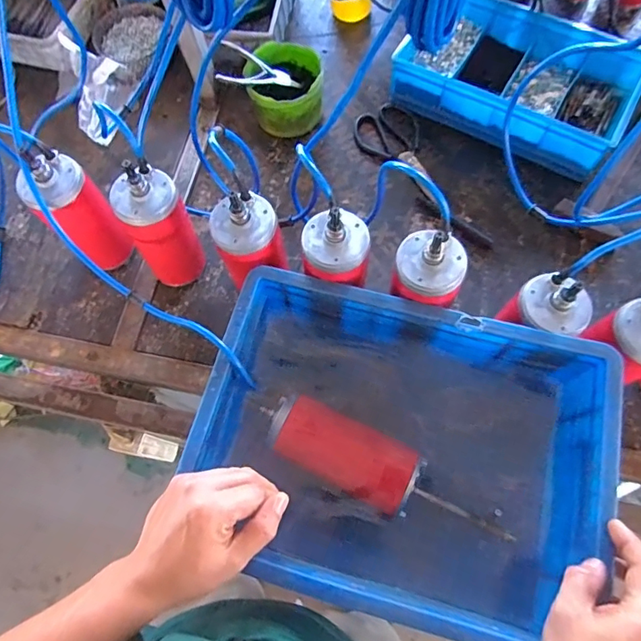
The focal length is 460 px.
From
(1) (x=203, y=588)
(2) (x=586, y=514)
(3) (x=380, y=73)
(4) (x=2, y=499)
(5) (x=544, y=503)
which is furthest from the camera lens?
(4) (x=2, y=499)

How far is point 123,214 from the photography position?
0.515 metres

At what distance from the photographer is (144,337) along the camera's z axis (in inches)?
25.21

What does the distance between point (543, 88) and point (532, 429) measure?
534 mm

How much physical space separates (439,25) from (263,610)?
53.1 centimetres

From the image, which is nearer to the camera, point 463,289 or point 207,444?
point 207,444

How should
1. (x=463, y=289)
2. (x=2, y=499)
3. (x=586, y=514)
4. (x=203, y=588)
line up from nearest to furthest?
(x=203, y=588)
(x=586, y=514)
(x=463, y=289)
(x=2, y=499)

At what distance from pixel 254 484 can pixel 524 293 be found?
343 mm

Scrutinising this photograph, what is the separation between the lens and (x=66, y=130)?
30.63 inches

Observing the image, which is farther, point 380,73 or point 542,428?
point 380,73

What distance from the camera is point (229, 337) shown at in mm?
491

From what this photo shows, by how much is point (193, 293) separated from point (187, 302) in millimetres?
16

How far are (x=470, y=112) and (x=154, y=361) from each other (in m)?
0.591

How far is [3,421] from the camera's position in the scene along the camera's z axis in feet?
4.487

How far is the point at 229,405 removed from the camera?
50.9 centimetres

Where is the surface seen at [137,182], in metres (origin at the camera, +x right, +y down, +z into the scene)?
(-0.199, -0.151, 0.506)

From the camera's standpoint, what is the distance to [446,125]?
741 mm

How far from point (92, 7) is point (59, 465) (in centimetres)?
117.9

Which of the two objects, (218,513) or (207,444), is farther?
(207,444)

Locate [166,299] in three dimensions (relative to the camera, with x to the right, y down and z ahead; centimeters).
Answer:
(-22.0, -3.0, 66.4)

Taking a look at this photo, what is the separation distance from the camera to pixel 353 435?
53.4 cm

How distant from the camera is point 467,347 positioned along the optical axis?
1.736ft

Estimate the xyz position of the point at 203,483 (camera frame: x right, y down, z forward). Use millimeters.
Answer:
(-97, 135, 383)
